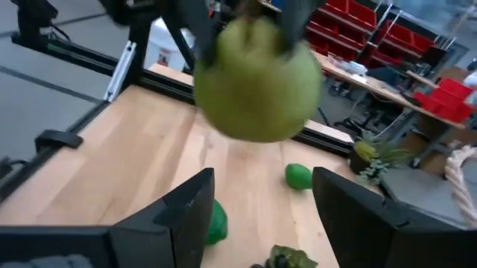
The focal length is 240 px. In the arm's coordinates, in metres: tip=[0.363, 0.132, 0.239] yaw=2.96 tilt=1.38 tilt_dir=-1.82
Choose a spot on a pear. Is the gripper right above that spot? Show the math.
Pear: at (256, 78)
Going straight down, the gripper lands: below the image
Error right in the image ≈ -0.016 m
Error up in the image ≈ 0.016 m
Image right, in the arm's axes = (cos(yaw), sin(yaw)) = (cos(2.96), sin(2.96)) = (-0.984, 0.181)
Image up, in the arm's axes = (-sin(yaw), cos(yaw)) = (-0.181, -0.984)
Move = error right * image right + error up * image up = -0.016 * (-0.984, 0.181) + 0.016 * (-0.181, -0.984) = (0.013, -0.019) m
Target = tip + move = (0.363, 0.132) + (0.013, -0.019) = (0.376, 0.113) m
Distance to move = sqrt(0.013^2 + (-0.019)^2) = 0.023 m
Lined up (within 0.02 m)? 0.023 >= 0.02, so no
